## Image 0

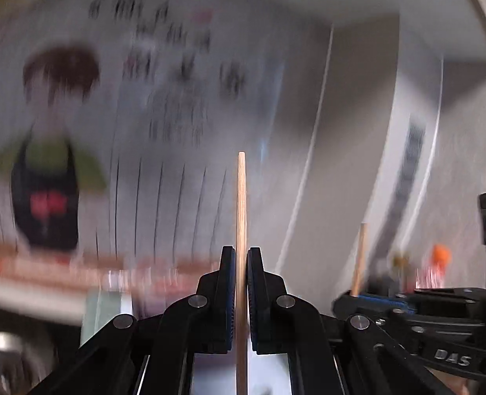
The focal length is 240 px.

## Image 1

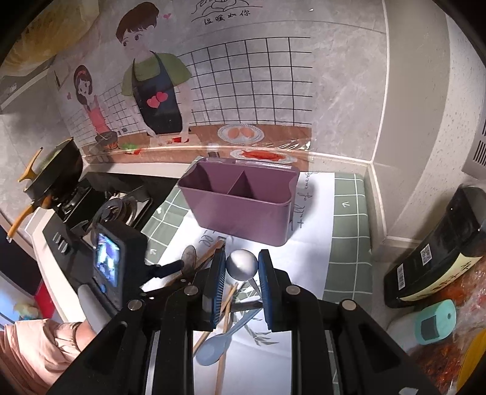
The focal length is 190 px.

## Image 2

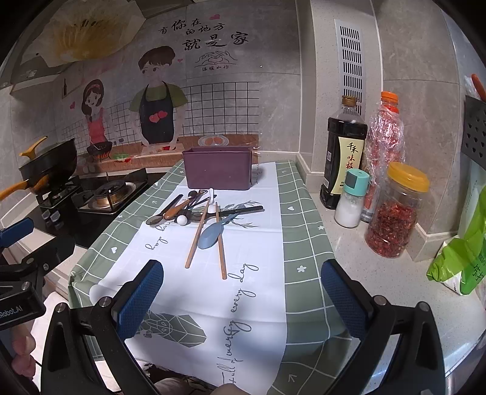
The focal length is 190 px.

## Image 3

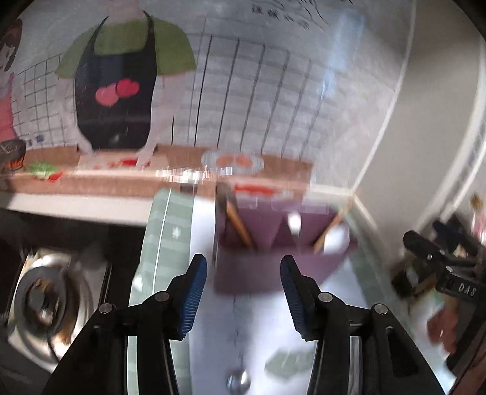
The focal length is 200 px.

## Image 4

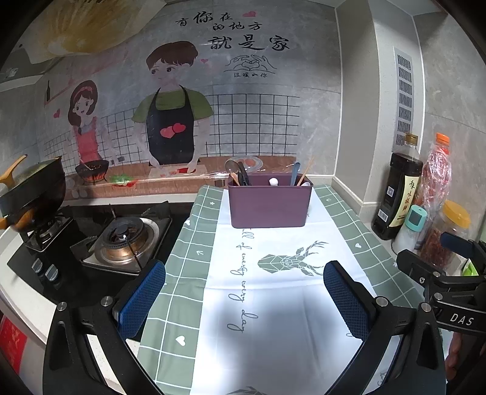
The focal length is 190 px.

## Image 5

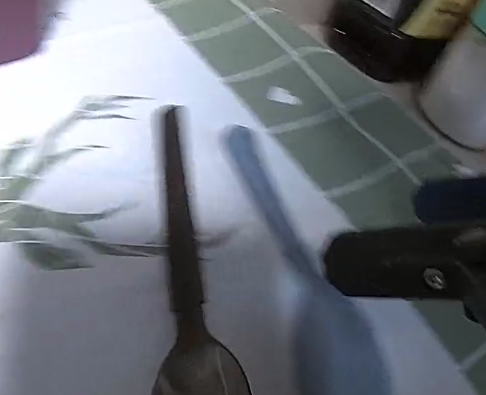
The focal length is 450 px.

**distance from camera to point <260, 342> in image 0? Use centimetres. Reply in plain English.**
Roughly 7.0 cm.

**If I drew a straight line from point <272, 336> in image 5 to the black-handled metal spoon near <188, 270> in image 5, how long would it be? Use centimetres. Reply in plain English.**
Approximately 3.8 cm.

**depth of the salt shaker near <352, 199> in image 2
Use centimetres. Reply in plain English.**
I'd say 32.8 cm.

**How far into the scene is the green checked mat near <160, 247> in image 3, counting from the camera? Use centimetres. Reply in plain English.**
The camera is 27.5 cm from the green checked mat near <160, 247> in image 3.

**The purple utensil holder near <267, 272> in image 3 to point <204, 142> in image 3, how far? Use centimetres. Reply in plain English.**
23.8 cm

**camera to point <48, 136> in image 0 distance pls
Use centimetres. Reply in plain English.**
Around 31.8 cm.

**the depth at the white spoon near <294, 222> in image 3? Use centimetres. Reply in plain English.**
About 26.0 cm from the camera.

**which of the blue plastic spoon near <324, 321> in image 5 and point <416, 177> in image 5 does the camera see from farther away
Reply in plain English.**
Probably point <416, 177> in image 5.

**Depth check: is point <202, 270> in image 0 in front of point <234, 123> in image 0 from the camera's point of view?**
No.

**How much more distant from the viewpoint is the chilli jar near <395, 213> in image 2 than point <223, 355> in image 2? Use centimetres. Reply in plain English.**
About 8.0 cm.

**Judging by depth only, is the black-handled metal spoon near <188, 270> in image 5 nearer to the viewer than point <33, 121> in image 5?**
Yes.

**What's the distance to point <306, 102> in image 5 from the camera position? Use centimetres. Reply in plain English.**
Looks like 24.4 cm.

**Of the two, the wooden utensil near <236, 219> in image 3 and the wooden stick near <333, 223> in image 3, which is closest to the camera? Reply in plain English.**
The wooden utensil sits closer.

